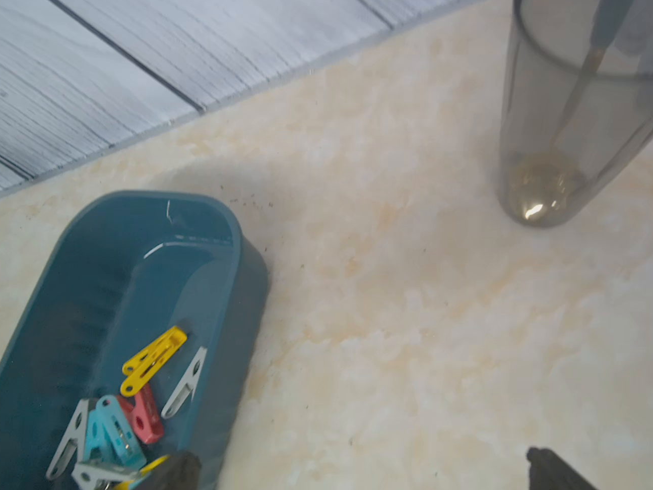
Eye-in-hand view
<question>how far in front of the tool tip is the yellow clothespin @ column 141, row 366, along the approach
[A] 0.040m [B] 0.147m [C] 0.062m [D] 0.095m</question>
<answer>B</answer>
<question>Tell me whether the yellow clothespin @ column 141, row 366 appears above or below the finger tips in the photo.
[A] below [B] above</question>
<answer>B</answer>
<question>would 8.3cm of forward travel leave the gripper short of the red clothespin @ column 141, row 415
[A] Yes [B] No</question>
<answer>A</answer>
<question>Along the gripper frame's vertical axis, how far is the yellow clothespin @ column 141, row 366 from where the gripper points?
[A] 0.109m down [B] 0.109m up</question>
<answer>A</answer>
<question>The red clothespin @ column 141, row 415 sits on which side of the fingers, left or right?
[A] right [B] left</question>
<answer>B</answer>
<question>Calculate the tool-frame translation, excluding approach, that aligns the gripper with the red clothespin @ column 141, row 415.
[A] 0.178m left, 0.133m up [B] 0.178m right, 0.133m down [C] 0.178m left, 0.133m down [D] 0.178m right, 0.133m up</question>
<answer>C</answer>
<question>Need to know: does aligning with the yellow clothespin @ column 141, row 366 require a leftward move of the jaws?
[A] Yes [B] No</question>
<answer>A</answer>
